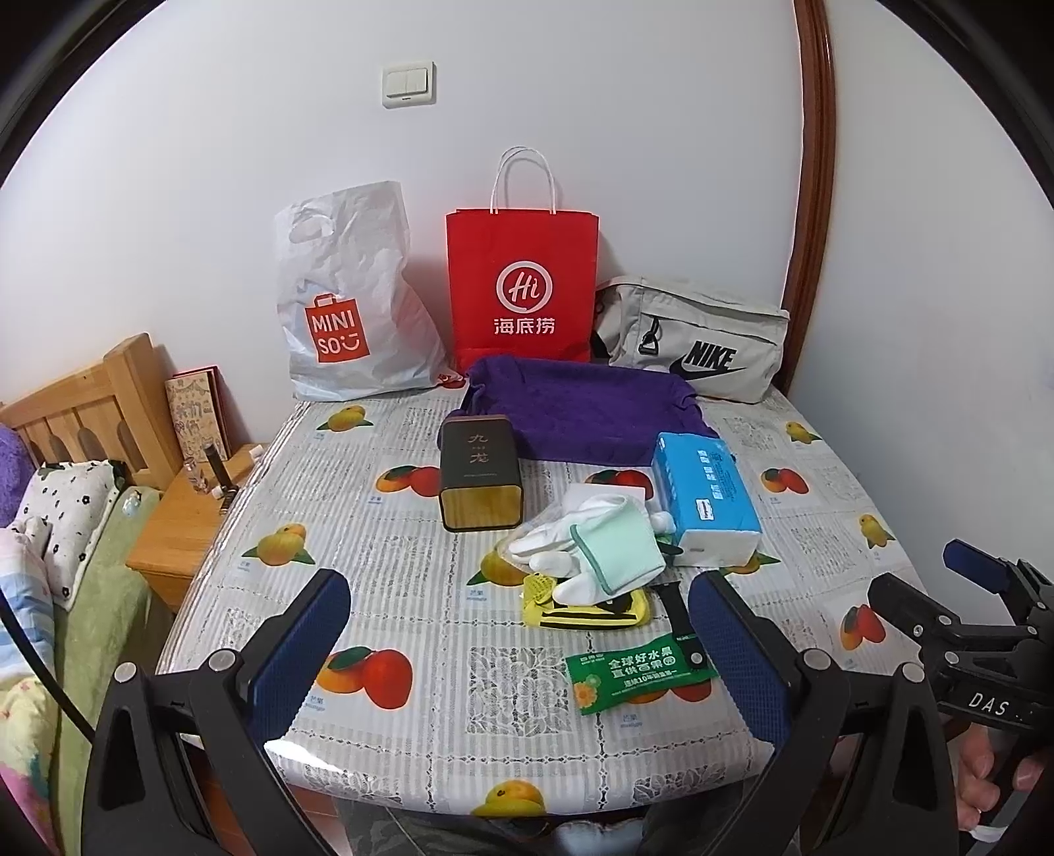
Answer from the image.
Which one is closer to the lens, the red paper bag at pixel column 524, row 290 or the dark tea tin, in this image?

the dark tea tin

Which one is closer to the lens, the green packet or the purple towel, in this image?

the green packet

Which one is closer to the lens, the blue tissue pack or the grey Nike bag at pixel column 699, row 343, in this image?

the blue tissue pack

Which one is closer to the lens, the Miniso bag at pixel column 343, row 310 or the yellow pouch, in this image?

the yellow pouch

